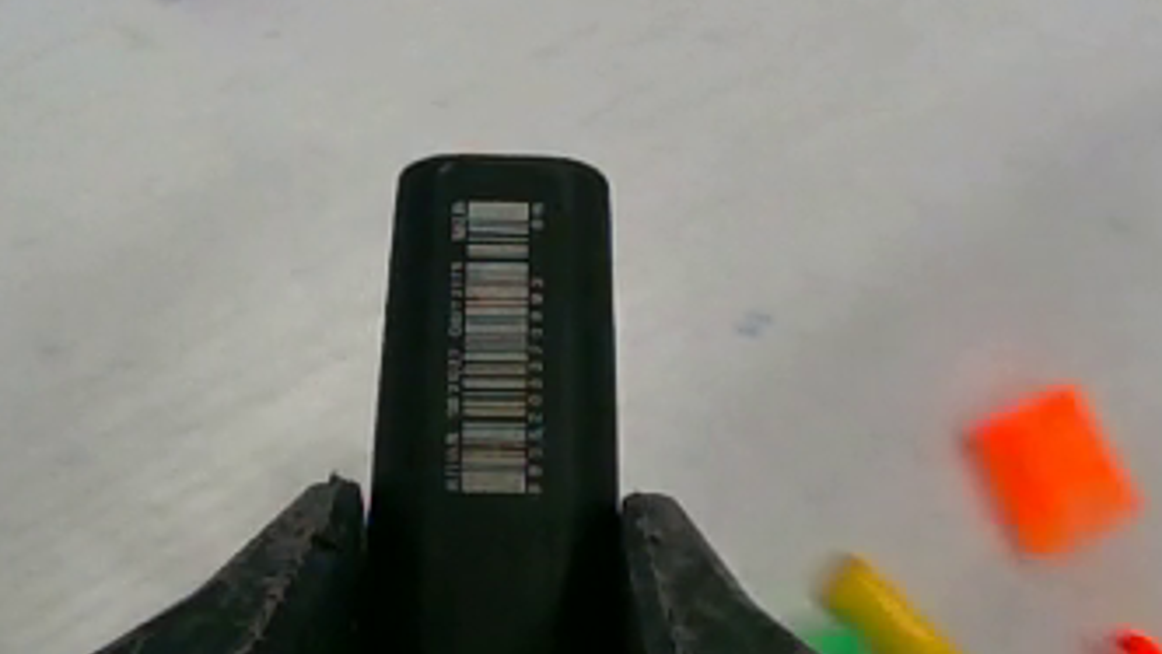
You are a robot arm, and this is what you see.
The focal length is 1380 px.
Q: Estimate the orange cap @ 1048,470's real width, not how big it looks in the image. Measure in metres. Answer in JSON.
A: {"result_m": 0.026}
